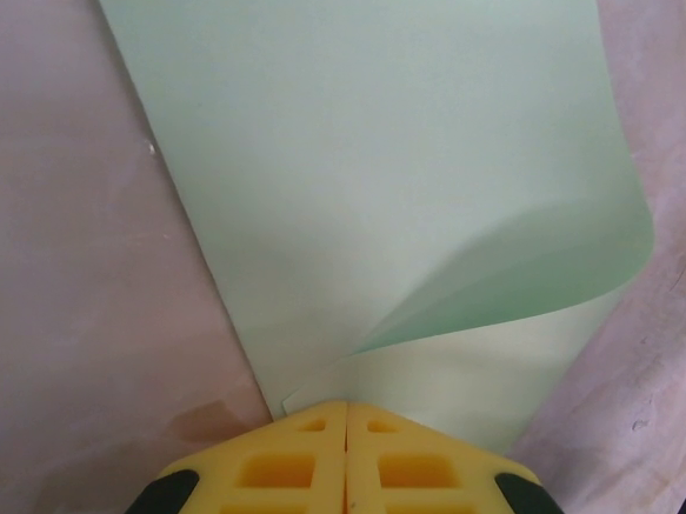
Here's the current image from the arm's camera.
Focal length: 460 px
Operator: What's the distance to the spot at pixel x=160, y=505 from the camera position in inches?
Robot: 2.2 in
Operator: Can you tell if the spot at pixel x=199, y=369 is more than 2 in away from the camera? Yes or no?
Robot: yes
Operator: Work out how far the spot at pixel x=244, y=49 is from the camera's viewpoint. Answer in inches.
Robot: 2.6 in
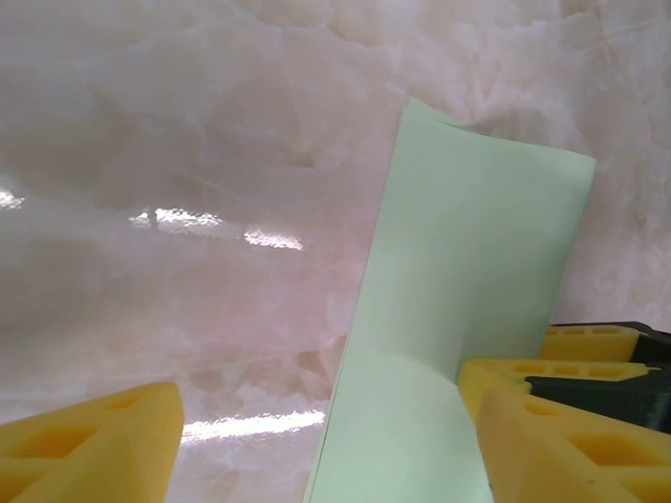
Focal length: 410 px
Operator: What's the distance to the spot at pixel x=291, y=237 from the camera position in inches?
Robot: 5.4 in
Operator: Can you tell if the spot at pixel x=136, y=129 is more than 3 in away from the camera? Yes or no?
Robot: yes
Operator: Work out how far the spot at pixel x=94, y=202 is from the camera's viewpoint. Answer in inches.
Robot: 4.2 in
